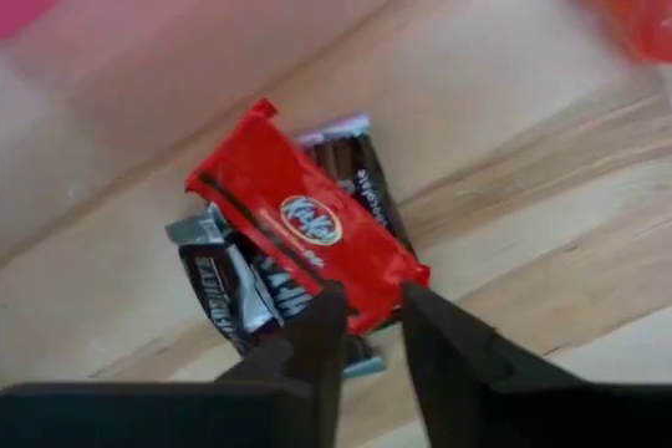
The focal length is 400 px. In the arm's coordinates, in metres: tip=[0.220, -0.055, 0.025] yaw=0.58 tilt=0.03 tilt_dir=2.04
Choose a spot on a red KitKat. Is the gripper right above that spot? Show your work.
Red KitKat: pixel (306, 223)
Going straight down, the gripper lands at: (369, 273)
Offset right in the image ≈ -0.019 m
Offset up in the image ≈ 0.016 m
Image right, in the arm's axes = (cos(yaw), sin(yaw)) = (cos(0.58), sin(0.58)) = (0.836, 0.548)
Image up, in the arm's axes = (-sin(yaw), cos(yaw)) = (-0.548, 0.836)
Move = offset right × image right + offset up × image up = -0.019 × (0.836, 0.548) + 0.016 × (-0.548, 0.836) = (-0.025, 0.003) m
New position = tip + move = (0.220, -0.055) + (-0.025, 0.003) = (0.195, -0.052) m
Length of the move = √((-0.025)² + 0.003²) = 0.025 m
Lined up (within 0.02 m)? 0.025 ≥ 0.02, so no
